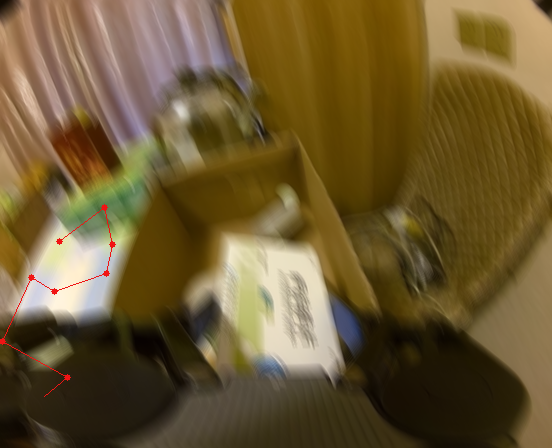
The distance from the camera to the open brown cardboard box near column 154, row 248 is 0.298 m.
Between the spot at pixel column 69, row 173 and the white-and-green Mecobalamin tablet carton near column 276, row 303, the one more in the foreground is the white-and-green Mecobalamin tablet carton near column 276, row 303.
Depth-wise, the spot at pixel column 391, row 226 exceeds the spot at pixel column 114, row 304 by 0.510 m.
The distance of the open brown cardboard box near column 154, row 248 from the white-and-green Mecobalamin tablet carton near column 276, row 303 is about 0.228 m.
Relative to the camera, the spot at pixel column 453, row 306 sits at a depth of 0.528 m.
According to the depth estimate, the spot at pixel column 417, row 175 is 0.630 m from the camera.
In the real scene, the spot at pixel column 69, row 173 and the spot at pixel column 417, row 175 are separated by 0.887 m, point to point.
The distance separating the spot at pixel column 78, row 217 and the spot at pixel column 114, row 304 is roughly 0.403 m.
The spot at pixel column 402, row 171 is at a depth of 0.698 m.
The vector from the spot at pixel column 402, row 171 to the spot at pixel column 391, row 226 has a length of 0.174 m.
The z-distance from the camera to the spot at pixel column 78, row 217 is 0.456 m.
